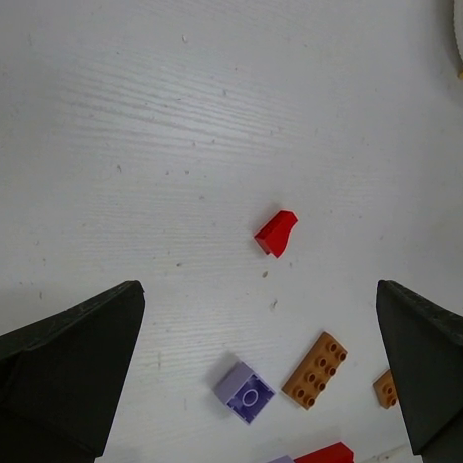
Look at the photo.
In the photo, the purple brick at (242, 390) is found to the left of the gripper.
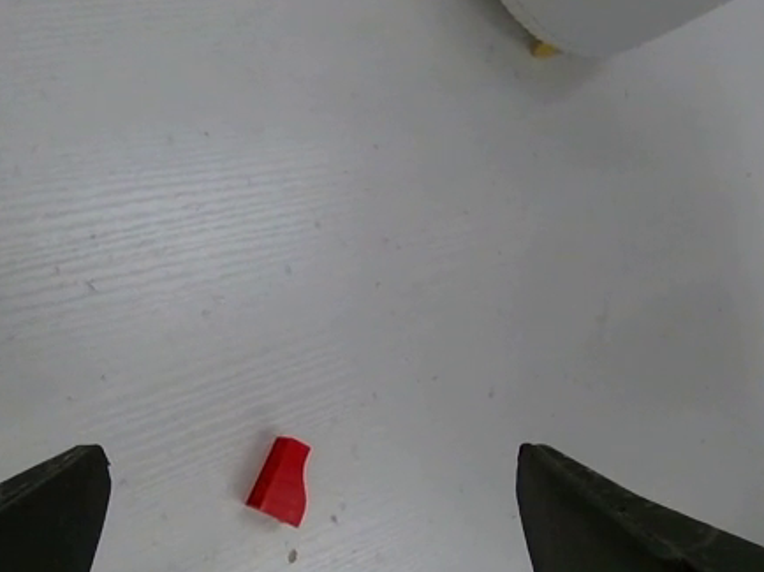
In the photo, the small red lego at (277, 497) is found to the left of the gripper.
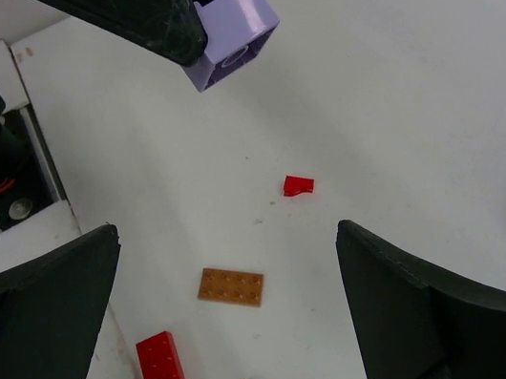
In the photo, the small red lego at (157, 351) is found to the left of the gripper.
